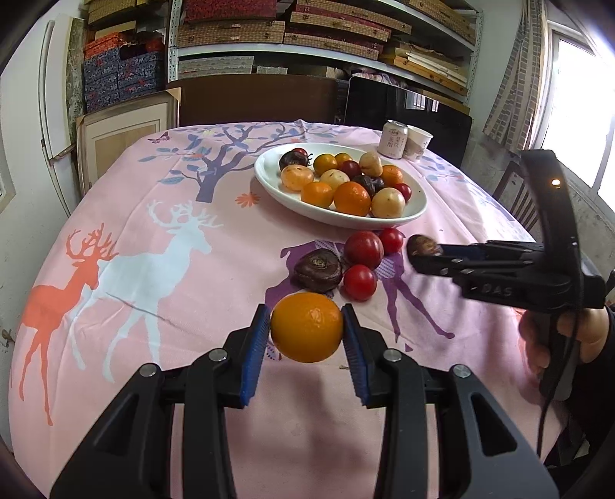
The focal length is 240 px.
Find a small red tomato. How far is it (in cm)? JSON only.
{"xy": [359, 279], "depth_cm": 19.8}
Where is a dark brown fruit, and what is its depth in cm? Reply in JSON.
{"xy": [317, 271], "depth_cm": 20.1}
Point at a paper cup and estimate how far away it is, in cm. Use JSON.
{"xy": [417, 142], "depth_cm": 49.4}
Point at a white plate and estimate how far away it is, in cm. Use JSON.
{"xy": [268, 163], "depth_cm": 34.1}
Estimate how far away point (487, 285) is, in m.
0.118
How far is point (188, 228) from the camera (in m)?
0.242
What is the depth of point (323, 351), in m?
0.106
